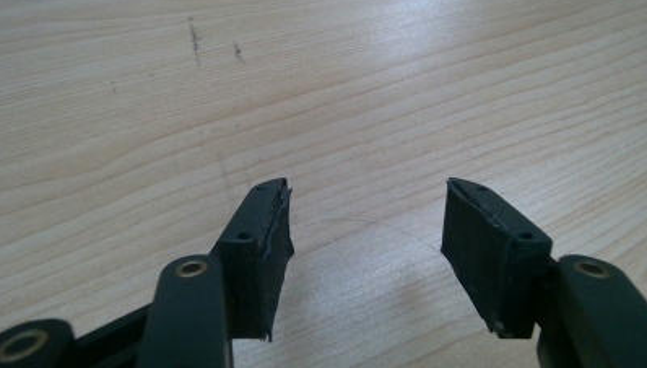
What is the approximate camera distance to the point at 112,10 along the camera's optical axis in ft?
0.678

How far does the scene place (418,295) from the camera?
4.88 inches

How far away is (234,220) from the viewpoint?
80 mm

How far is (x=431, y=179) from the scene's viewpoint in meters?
0.147

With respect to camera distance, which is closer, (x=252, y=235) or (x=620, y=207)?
(x=252, y=235)

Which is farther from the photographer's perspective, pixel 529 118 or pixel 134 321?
pixel 529 118

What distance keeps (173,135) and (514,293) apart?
0.481ft

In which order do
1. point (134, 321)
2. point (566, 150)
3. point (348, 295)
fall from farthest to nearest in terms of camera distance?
point (566, 150), point (348, 295), point (134, 321)

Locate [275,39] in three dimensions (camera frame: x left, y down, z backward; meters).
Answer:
(0.026, -0.078, -0.192)

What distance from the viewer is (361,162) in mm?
152

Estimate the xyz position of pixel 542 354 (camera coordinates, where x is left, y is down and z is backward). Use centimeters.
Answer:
(-4.5, 3.5, -7.0)

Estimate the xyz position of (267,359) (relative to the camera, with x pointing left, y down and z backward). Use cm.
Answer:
(1.8, 5.7, -11.5)

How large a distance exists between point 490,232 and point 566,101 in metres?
0.131

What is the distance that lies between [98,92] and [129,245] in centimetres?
8.7

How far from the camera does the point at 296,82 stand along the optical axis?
176mm

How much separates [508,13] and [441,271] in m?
0.162

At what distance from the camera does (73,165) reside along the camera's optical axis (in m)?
0.154

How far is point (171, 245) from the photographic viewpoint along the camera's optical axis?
13.6cm

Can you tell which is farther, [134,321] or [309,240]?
[309,240]

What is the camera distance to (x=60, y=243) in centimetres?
13.7

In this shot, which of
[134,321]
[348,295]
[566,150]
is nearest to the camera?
[134,321]

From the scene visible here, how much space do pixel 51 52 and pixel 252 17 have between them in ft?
0.356

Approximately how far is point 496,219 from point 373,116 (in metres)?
0.097
